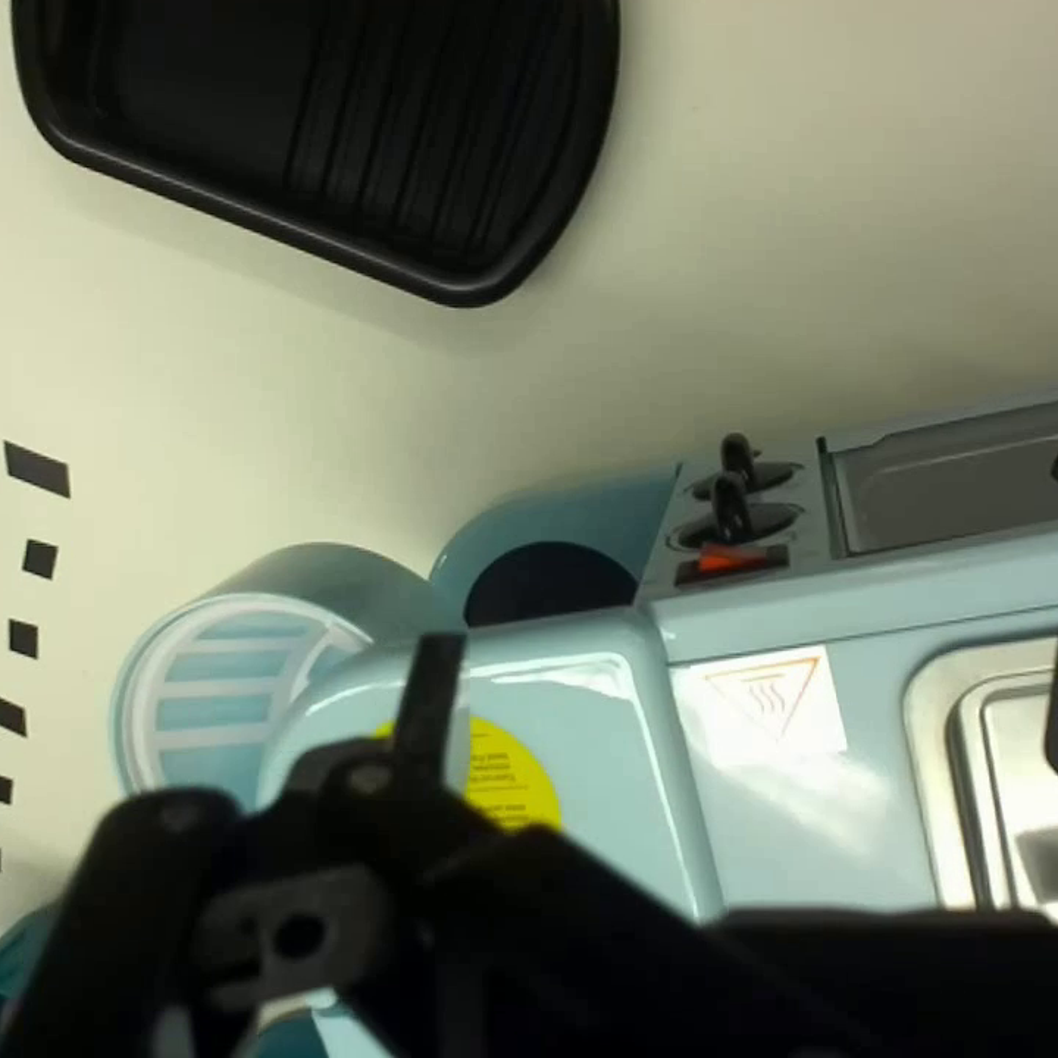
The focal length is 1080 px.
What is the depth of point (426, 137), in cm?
45.8
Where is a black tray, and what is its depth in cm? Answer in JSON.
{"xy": [373, 127], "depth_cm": 46.1}
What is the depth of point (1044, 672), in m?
0.23
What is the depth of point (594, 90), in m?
0.42
